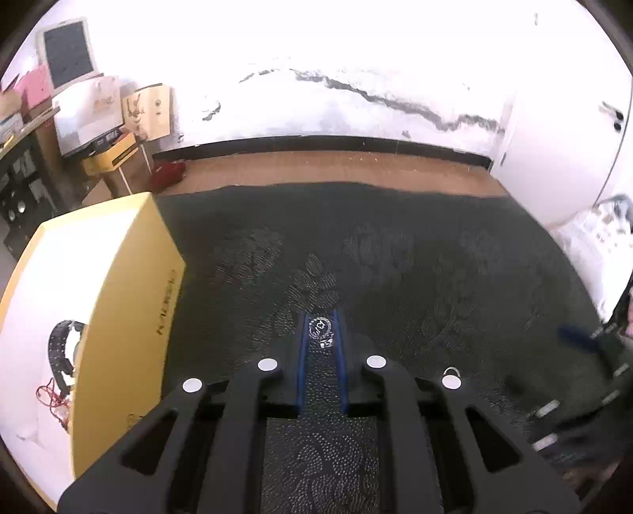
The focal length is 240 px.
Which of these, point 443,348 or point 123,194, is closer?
point 443,348

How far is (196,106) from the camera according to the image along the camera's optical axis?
113.5 centimetres

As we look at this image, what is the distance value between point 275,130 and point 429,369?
4.858 ft

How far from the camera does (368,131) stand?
4.449 ft

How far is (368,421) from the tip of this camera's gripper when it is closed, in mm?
115

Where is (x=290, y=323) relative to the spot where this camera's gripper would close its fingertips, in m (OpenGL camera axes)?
(-0.025, -0.029, -0.095)

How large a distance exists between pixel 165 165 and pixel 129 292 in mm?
1395

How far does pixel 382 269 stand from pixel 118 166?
1.32 metres

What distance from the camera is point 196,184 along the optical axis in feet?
3.93

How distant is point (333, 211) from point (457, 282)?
192 mm

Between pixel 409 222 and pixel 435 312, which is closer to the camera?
pixel 435 312

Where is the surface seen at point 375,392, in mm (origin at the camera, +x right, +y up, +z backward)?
(19, -44, -68)

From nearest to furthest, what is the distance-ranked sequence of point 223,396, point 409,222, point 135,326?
1. point 223,396
2. point 135,326
3. point 409,222

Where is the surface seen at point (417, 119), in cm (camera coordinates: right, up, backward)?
(64.3, 87.3, -127.5)

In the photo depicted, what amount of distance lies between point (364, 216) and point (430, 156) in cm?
147.8

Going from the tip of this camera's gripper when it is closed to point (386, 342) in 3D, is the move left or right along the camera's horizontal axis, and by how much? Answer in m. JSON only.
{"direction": "right", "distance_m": 0.066}

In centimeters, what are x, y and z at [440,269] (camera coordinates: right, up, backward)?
(15.2, -1.6, -27.2)

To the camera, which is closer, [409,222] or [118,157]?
[409,222]

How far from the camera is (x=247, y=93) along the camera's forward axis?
113.3cm

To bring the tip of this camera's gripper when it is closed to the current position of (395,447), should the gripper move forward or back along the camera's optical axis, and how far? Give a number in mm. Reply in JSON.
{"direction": "back", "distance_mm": 88}

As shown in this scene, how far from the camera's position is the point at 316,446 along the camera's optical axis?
14.9cm

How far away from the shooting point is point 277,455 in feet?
0.47

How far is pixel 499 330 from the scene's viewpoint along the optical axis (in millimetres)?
212

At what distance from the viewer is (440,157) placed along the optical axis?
4.777 ft

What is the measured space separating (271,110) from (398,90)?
2.545 feet

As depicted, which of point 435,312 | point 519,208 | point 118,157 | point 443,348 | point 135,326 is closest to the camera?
point 135,326

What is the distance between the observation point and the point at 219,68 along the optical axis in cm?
98.1
